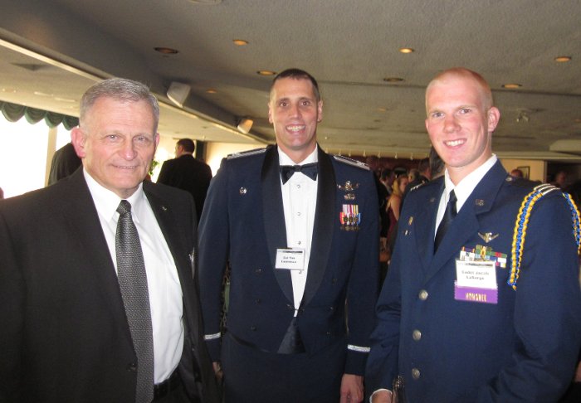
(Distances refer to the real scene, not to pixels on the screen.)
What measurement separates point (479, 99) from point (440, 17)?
10.5 feet

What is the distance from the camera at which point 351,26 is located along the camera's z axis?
15.3 feet

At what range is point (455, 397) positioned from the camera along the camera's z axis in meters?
1.39

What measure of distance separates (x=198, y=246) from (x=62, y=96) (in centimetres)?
798

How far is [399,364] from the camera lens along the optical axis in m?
1.61

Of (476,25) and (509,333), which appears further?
(476,25)

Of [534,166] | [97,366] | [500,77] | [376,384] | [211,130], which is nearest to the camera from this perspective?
[97,366]

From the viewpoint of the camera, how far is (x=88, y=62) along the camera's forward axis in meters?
5.27

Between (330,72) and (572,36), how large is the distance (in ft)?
9.49

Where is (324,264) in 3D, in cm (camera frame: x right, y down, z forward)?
(13, 25, 191)

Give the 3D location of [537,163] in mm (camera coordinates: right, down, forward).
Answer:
(9542, -1459, 18719)

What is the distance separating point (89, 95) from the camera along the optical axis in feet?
4.70

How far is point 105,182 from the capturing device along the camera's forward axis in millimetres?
1452

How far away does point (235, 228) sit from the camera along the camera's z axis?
2.01m

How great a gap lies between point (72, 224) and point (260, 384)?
973 millimetres

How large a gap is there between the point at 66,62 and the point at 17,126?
26.8 ft

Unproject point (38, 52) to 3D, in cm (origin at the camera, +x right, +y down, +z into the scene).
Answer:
(-246, -145, 473)

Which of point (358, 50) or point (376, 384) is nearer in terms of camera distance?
point (376, 384)

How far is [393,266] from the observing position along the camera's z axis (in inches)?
70.6

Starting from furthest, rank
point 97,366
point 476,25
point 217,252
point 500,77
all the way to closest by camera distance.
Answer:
1. point 500,77
2. point 476,25
3. point 217,252
4. point 97,366

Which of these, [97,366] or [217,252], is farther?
[217,252]

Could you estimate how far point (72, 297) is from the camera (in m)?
1.28

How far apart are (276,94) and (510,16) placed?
3.18 metres
